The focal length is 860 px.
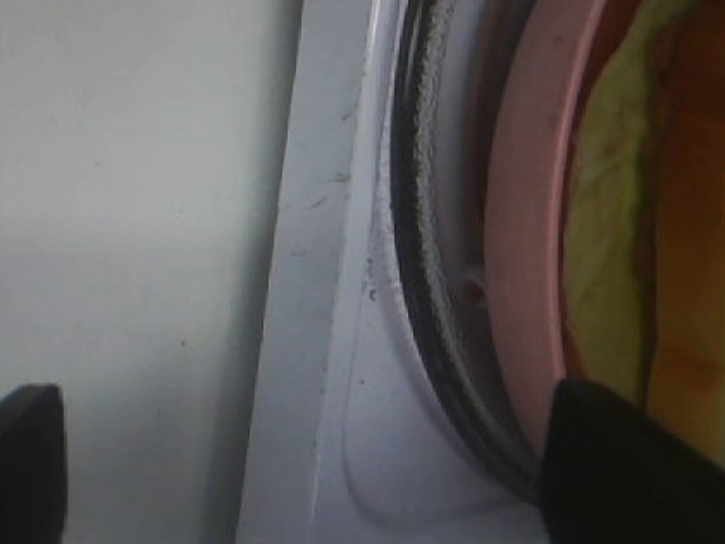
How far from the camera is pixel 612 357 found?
0.23 meters

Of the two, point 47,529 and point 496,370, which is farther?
point 496,370

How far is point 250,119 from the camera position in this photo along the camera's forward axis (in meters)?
0.23

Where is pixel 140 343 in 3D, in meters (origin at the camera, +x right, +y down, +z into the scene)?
(-0.058, 0.019, 0.224)

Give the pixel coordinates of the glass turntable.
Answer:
[429,219]

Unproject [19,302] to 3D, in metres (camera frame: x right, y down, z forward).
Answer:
(-0.081, 0.007, 0.201)

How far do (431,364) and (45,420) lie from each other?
0.12m

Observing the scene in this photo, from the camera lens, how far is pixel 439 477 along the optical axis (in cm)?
24.0

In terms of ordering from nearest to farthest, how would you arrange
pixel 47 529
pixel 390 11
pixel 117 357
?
pixel 47 529 → pixel 390 11 → pixel 117 357

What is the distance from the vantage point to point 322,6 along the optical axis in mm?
210

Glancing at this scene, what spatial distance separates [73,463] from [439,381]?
9.5 cm

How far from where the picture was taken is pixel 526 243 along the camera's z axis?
193 mm

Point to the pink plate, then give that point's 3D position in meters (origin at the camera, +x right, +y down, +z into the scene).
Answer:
(527, 205), at (0.036, -0.015, 0.192)

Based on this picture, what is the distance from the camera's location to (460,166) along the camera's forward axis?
0.722 feet

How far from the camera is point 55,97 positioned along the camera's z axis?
0.648 feet

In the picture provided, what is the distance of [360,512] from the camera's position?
0.22m

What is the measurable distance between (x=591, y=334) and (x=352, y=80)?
8.9 centimetres

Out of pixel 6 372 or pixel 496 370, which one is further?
pixel 496 370

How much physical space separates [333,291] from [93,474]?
0.264 ft

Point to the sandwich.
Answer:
(722, 205)
